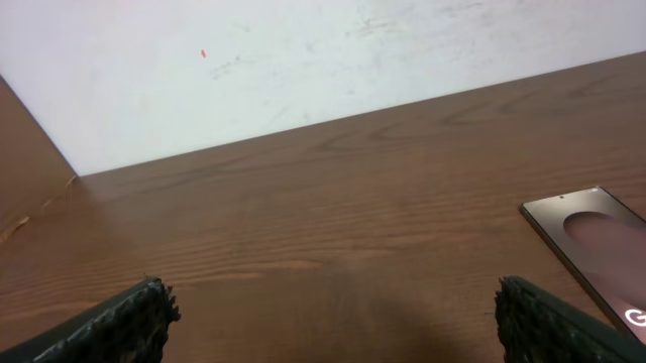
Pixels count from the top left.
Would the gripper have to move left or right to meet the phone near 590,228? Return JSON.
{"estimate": "right"}
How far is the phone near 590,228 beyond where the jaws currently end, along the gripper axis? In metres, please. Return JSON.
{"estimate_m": 0.162}
